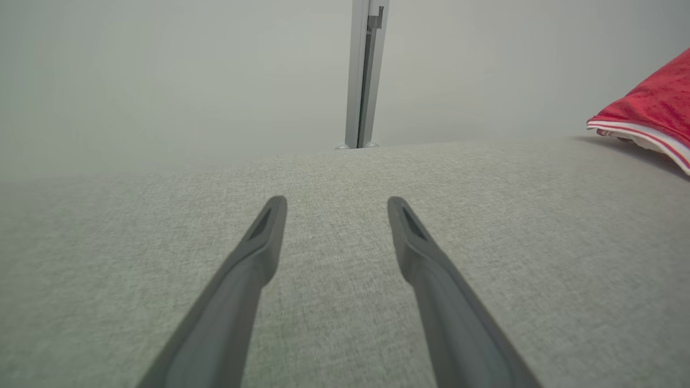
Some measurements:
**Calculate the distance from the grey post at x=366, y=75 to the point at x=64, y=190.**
491 mm.

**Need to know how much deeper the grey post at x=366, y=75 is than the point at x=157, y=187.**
340 mm.

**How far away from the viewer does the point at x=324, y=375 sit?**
90 mm.

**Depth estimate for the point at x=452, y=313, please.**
61 mm.

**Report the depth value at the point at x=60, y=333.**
98 mm.

